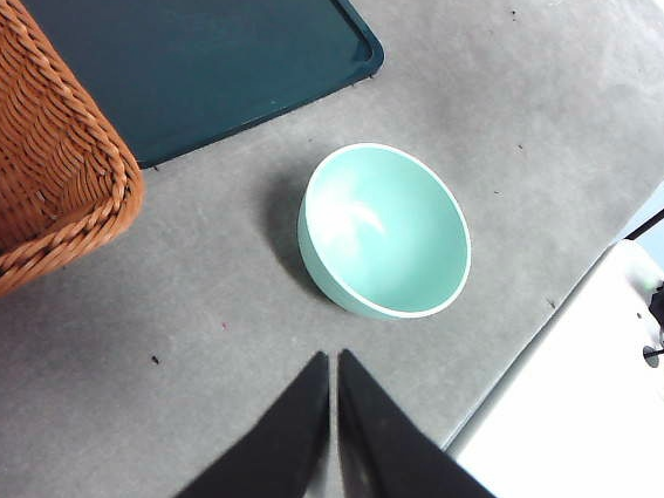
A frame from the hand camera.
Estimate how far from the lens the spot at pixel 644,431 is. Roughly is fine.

~44 centimeters

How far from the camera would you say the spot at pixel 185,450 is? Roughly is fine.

~29 centimeters

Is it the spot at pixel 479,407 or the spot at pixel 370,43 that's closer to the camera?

The spot at pixel 479,407

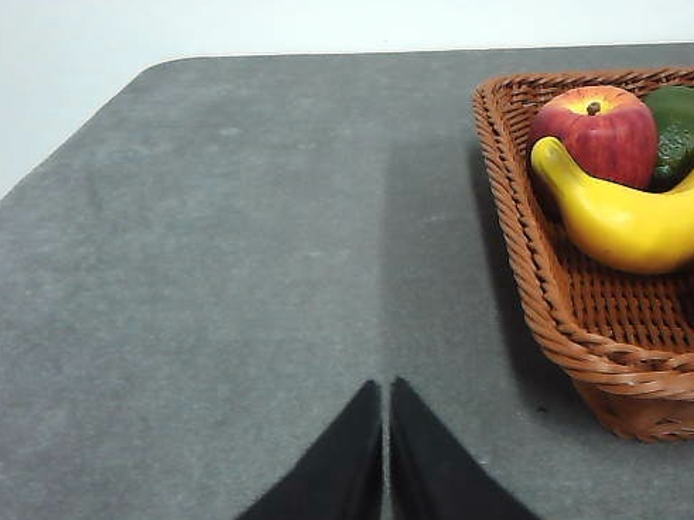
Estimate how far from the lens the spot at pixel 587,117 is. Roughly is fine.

~33 centimeters

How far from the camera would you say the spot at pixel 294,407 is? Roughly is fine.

~28 centimeters

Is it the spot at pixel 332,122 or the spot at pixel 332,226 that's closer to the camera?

The spot at pixel 332,226

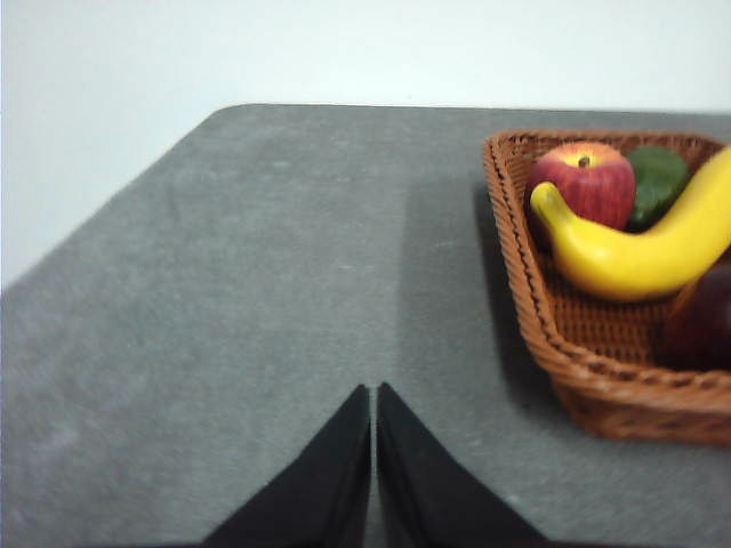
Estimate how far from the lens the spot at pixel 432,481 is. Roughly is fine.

~8 centimeters

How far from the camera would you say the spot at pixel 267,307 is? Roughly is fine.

~34 centimeters

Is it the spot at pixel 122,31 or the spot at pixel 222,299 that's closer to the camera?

The spot at pixel 222,299

